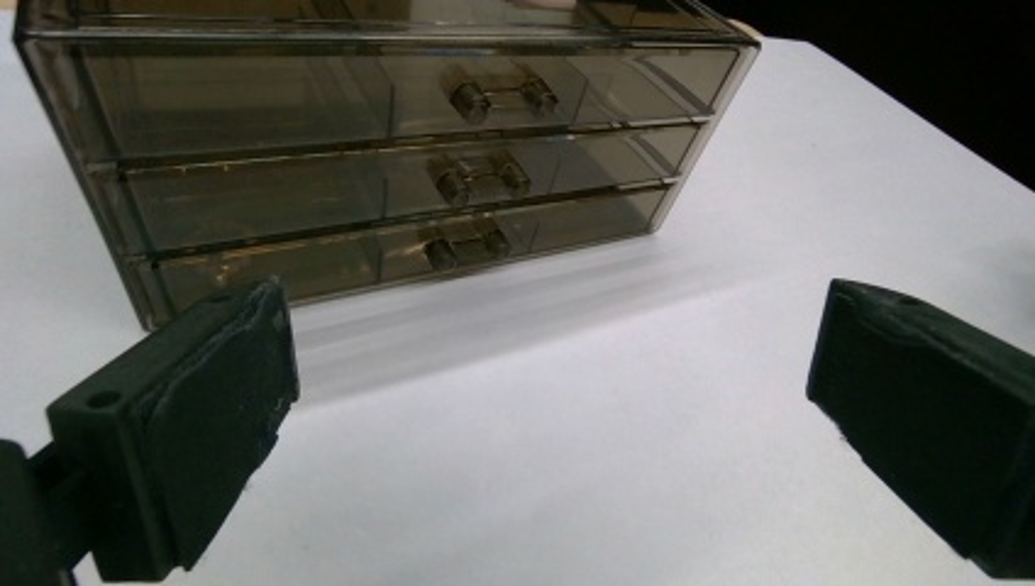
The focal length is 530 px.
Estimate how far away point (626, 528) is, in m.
0.17
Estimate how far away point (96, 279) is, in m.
0.19
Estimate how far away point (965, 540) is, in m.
0.06
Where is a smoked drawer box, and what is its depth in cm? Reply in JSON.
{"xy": [391, 157], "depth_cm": 17.2}
